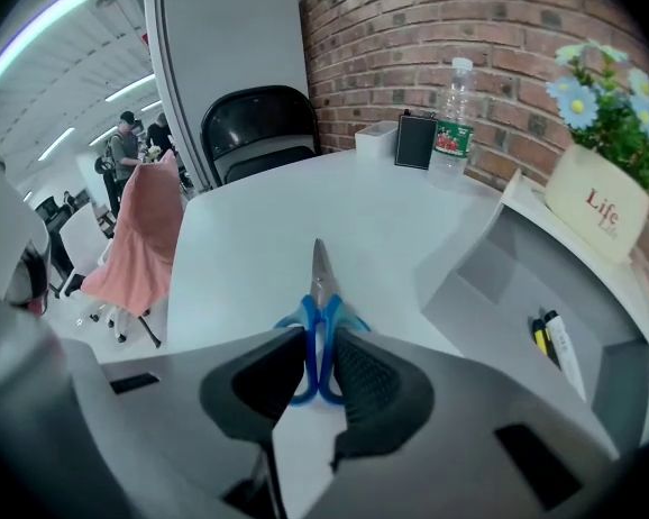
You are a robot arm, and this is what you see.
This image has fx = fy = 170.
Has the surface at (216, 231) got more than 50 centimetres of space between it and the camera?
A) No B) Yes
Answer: A) No
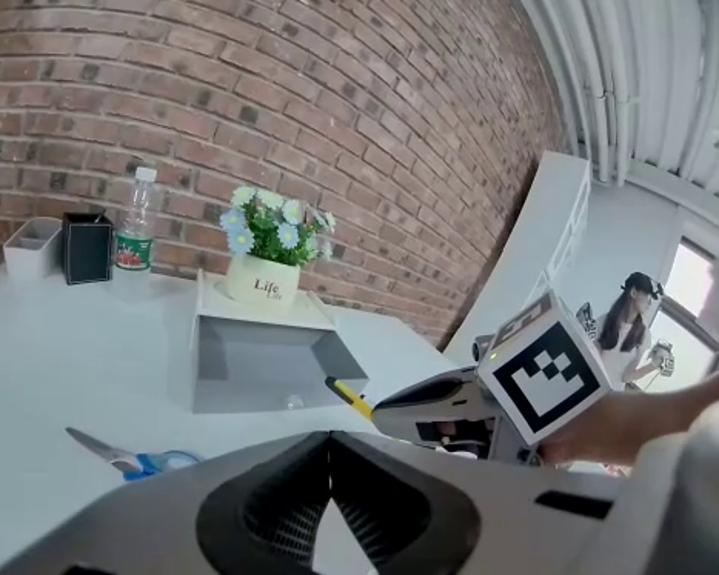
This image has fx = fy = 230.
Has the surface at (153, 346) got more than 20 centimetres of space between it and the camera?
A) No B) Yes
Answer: B) Yes
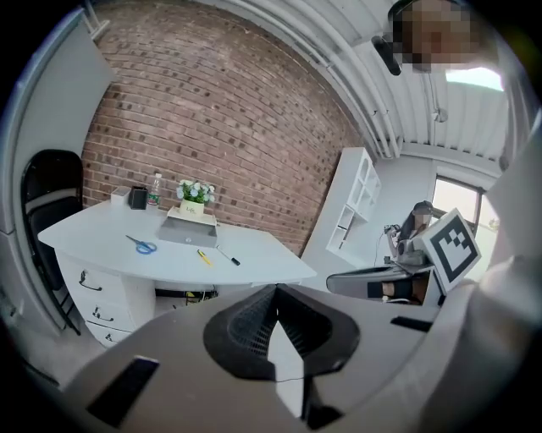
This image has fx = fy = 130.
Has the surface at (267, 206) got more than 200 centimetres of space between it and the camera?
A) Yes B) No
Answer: B) No
